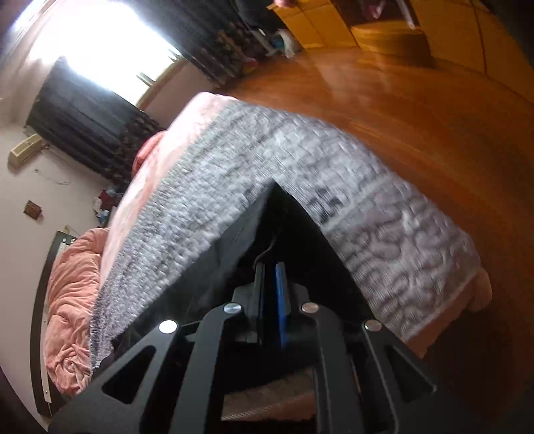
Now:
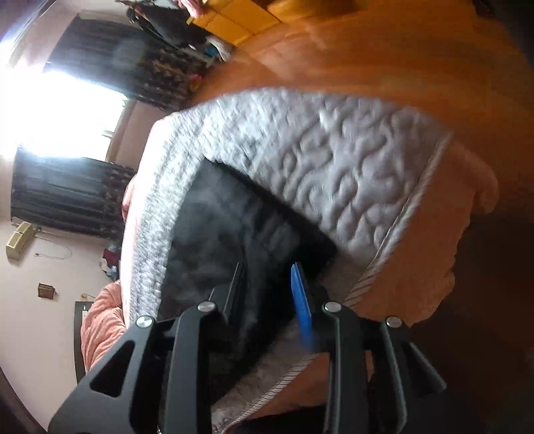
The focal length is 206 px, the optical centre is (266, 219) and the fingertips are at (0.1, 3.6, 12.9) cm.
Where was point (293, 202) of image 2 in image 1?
[354, 274]
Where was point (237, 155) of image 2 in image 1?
[312, 200]
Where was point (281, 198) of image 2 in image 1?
[345, 266]
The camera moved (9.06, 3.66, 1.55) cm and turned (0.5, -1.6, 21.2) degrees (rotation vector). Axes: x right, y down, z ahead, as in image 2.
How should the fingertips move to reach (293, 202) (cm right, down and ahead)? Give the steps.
Same point in image 1: (354, 274)
Lens distortion: too large to triangulate
Depth by eye ≈ 17.5 cm
Right of the camera = (x − centre x) × depth / focal length = (293 − 266) × 17.5 / 206 = 2.3 cm
Down from the camera = (y − centre y) × depth / focal length = (202 − 219) × 17.5 / 206 = -1.4 cm
From the fingertips = (right, down, depth) − fingertips = (2.3, -1.4, 17.5) − (0.1, 3.6, 12.9) = (2.2, -5.0, 4.6) cm
Between the fingers? no
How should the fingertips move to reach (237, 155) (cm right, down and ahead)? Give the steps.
Same point in image 1: (312, 200)
Lens distortion: small
With the camera's turn undone = (312, 200) rotated by (-0.5, 1.6, -21.2) degrees = (308, 185)
Disparity in x = 308 − 237 = 71 px
Pixels from centre = 308 − 266 = 42 px
Depth = (focal length × move right − pixels from centre × move ahead) / disparity = (206 × 9.06 − 42 × 1.55) / 71 = (1866.36 − 65.1) / 71 = 1801.26 / 71 = 25.4 cm
Right of the camera ≈ -3.8 cm
Down from the camera ≈ -8.3 cm
From the fingertips = (right, down, depth) − fingertips = (-3.8, -8.3, 25.4) − (0.1, 3.6, 12.9) = (-3.9, -11.9, 12.5) cm
Between the fingers? no
